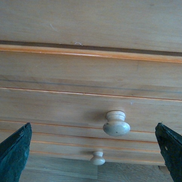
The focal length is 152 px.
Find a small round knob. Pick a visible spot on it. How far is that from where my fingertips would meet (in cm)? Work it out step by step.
Where the fingertips would meet: pixel (90, 126), depth ≈ 10.0 cm
Small round knob: pixel (116, 123), depth ≈ 13.1 cm
Forward = object depth − fingertip depth = 13.1 − 10.0 = 3.1 cm
Right of the fingertips ≈ 2.5 cm
Down from the fingertips ≈ 0.4 cm
Total distance = √(forward² + right² + down²) = √(3.1² + 2.5² + 0.4²) = 4.0 cm
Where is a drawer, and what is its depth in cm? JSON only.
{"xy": [52, 102], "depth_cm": 14.0}
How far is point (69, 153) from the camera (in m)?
0.295
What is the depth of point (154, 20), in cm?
7.4
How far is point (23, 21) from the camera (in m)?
0.080
